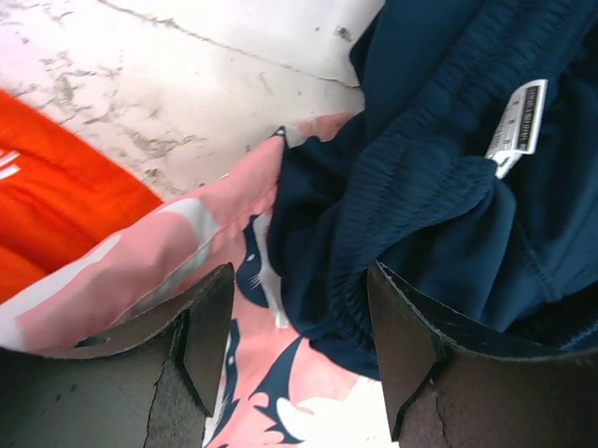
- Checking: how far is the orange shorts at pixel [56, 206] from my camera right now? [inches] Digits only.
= 9.0
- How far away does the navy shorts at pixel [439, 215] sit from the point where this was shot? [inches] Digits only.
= 5.6
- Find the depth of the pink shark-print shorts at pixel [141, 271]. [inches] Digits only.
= 4.3
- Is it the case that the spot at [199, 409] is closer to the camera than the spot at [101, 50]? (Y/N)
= Y
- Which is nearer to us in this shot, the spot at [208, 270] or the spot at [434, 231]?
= spot at [208, 270]
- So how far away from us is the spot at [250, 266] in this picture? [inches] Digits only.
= 7.0
